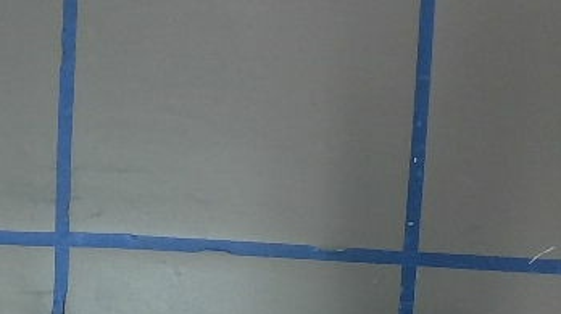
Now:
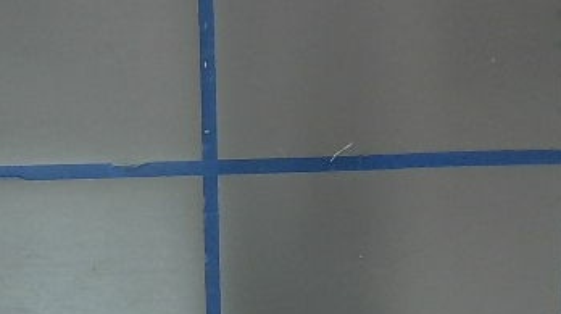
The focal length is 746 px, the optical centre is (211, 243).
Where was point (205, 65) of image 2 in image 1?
[415, 160]
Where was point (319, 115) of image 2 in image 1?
[524, 216]
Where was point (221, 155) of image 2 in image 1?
[422, 247]
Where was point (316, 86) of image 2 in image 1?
[523, 188]
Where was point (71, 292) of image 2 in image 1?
out of view
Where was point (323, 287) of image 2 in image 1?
out of view
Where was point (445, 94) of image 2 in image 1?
out of view
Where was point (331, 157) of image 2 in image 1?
[531, 258]
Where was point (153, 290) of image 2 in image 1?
out of view
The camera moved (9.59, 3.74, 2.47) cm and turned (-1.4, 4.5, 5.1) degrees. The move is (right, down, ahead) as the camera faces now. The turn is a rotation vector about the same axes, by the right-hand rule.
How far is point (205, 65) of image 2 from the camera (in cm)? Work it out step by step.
Same point in image 1: (415, 160)
Lens distortion: small
Corrected for the turn = (415, 160) rotated by (1.4, -4.5, -5.1) degrees = (345, 128)
Parallax in x = 345 - 205 = 140 px
Pixels from centre = 345 - 211 = 134 px
Depth = (focal length * move right - pixels from centre * move ahead) / parallax = (746 * 9.59 - 134 * 2.47) / 140 = (7154.14 - 330.98) / 140 = 6823.16 / 140 = 48.7 cm
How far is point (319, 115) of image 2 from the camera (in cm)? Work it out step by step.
Same point in image 1: (524, 216)
Lens distortion: small
Corrected for the turn = (524, 216) rotated by (1.4, -4.5, -5.1) degrees = (453, 174)
Parallax in x = 453 - 319 = 134 px
Pixels from centre = 453 - 211 = 242 px
Depth = (focal length * move right - pixels from centre * move ahead) / parallax = (746 * 9.59 - 242 * 2.47) / 134 = (7154.14 - 597.74) / 134 = 6556.4 / 134 = 48.9 cm
